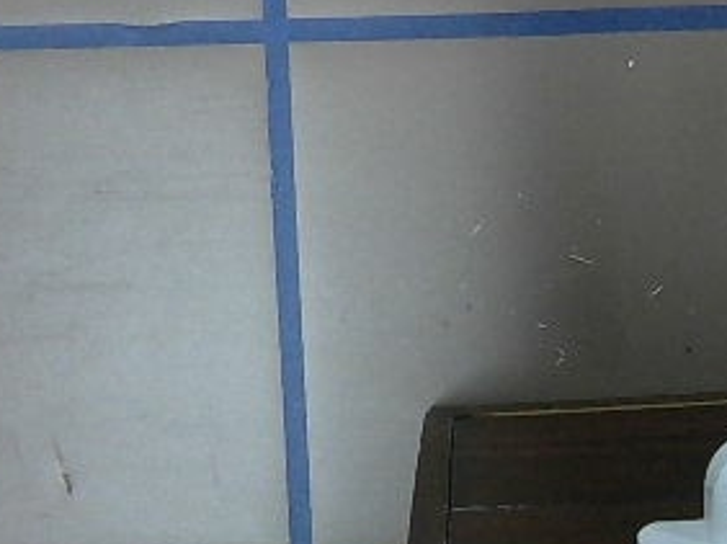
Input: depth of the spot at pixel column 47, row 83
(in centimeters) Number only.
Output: 51.5
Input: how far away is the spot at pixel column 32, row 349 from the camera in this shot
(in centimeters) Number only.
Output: 53.8
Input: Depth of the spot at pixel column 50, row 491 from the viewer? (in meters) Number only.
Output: 0.550
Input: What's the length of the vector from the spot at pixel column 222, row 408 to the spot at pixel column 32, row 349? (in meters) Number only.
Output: 0.086
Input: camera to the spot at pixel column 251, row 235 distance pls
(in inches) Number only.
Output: 20.4
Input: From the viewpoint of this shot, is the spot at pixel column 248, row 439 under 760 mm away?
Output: Yes
